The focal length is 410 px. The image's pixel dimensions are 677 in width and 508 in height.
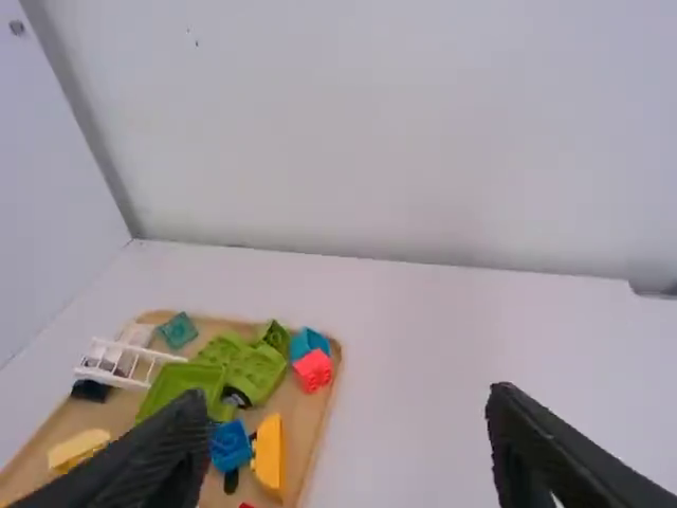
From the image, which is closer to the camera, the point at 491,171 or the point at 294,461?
the point at 294,461

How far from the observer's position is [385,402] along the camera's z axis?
15.99 inches

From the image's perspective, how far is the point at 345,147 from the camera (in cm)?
52.3

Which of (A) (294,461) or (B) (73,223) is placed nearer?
(A) (294,461)

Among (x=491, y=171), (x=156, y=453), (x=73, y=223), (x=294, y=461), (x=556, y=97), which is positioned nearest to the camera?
(x=156, y=453)

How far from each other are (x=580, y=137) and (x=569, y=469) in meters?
0.484

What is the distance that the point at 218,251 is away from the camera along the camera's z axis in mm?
628

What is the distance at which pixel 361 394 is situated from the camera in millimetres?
416

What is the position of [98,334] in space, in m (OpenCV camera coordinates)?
(-0.306, 0.095, 0.504)

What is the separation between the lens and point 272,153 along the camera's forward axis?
0.550m

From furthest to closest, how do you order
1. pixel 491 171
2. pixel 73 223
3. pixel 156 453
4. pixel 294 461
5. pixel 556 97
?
1. pixel 73 223
2. pixel 491 171
3. pixel 556 97
4. pixel 294 461
5. pixel 156 453

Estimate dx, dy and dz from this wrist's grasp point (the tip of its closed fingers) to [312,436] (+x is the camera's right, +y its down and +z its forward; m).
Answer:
(-0.033, 0.130, 0.285)

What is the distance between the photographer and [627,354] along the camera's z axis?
0.432 metres

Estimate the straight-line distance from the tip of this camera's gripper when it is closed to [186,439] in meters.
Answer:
0.035

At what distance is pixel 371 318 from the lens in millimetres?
498

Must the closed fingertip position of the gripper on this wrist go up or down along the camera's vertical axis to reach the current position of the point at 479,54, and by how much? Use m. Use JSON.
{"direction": "up", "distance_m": 0.248}

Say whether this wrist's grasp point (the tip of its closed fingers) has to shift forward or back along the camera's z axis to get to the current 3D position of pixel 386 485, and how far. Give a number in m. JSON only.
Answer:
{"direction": "forward", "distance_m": 0.250}

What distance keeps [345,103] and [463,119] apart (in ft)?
0.457

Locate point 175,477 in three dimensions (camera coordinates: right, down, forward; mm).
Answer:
(-34, 43, 80)

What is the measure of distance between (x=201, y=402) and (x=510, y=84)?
1.514ft

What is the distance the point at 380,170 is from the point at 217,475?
0.382m

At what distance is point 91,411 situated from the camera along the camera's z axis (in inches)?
16.31

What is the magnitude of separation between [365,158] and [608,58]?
0.902ft

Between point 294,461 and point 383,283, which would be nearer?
point 294,461

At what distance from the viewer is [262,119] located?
52.3 cm

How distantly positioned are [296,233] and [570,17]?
0.418 metres

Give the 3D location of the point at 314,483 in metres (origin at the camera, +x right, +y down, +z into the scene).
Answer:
(-0.028, 0.192, 0.350)
